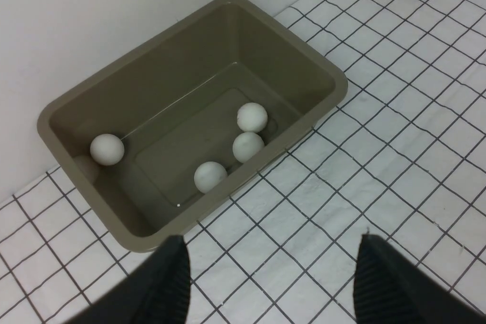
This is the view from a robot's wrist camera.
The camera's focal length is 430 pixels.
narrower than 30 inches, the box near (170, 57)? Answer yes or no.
yes
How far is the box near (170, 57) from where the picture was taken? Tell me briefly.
It's about 21.8 inches away.
